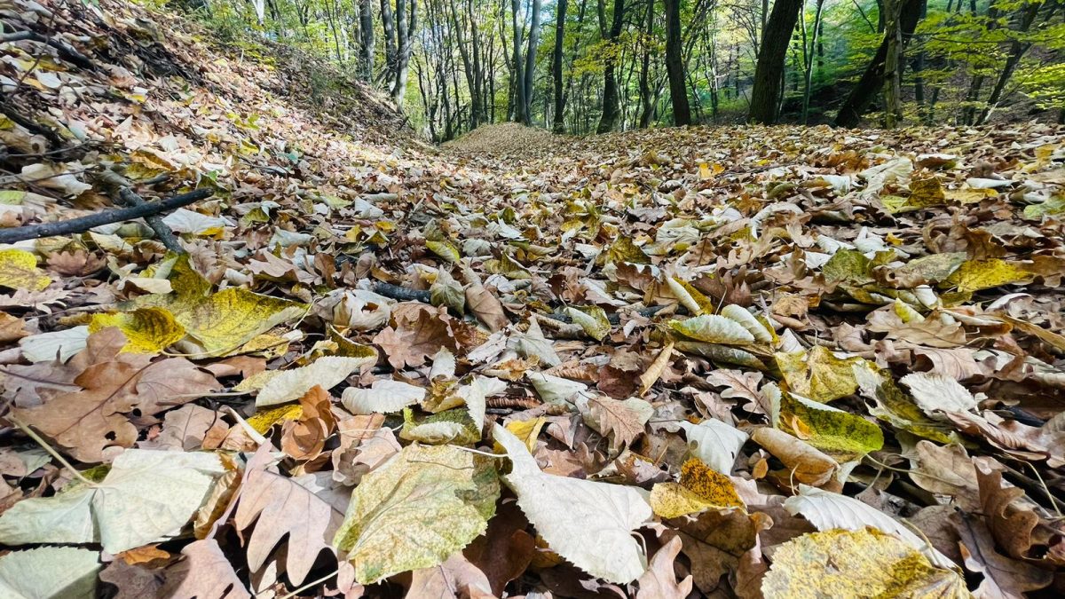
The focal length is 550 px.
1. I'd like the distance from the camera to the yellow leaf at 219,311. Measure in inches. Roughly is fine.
Somewhere near 16in.
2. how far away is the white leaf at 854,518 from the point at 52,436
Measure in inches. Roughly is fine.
Close to 16in.
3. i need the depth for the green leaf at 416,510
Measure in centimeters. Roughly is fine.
That's 25cm.
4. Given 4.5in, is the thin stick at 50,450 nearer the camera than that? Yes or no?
No.
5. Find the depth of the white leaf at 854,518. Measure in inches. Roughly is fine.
Around 10in.
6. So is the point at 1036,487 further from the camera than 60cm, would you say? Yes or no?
No.
